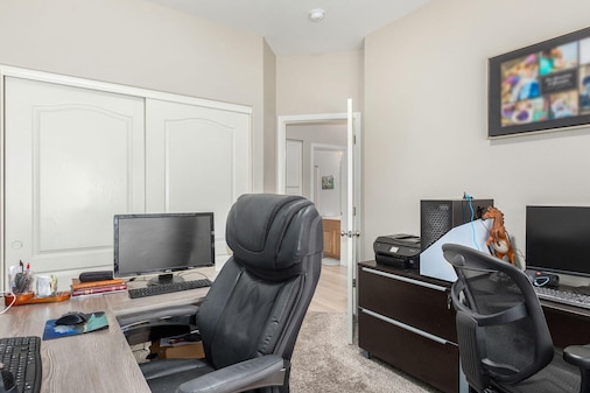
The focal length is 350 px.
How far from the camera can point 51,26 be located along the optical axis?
2.32 m

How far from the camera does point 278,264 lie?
1.32m

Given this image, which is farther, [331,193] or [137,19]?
[331,193]

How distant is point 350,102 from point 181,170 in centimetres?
152

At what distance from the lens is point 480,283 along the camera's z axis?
1.46 metres

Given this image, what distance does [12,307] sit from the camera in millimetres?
1617

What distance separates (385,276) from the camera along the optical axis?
2525 mm

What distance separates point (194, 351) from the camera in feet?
7.12

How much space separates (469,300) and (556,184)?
3.60 feet

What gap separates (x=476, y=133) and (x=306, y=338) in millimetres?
2158

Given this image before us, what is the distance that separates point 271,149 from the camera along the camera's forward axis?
359cm

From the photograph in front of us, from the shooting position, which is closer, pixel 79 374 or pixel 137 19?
pixel 79 374

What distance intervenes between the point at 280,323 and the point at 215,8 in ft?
8.63

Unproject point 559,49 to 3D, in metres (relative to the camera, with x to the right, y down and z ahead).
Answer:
(1.54, -0.86, 2.02)

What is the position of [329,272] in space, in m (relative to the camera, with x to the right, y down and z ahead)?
(0.54, 1.19, 5.46)

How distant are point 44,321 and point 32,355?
0.41m

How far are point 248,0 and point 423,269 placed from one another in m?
2.41

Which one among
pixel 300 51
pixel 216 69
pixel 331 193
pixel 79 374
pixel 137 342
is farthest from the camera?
pixel 331 193

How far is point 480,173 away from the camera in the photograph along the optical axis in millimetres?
2465

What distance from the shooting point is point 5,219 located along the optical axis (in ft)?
7.26

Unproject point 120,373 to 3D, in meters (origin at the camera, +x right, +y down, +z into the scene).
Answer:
(-0.52, 0.53, 1.03)

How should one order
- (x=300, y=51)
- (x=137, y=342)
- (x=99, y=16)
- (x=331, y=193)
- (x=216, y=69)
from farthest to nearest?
1. (x=331, y=193)
2. (x=300, y=51)
3. (x=216, y=69)
4. (x=99, y=16)
5. (x=137, y=342)

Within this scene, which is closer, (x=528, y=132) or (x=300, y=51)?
(x=528, y=132)
